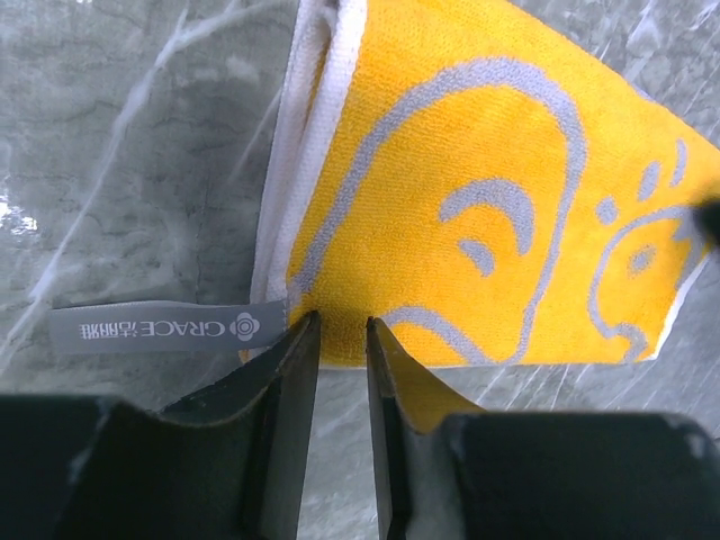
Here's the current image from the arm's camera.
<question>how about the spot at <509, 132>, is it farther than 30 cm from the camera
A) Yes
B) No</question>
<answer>B</answer>
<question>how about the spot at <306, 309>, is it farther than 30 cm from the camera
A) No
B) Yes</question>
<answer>A</answer>
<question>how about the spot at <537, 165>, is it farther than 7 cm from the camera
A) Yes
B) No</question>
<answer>A</answer>
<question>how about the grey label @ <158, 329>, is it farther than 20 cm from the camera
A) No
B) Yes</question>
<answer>A</answer>
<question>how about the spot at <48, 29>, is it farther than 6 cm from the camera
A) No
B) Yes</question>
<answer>B</answer>
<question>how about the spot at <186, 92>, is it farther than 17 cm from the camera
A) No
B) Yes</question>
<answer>A</answer>
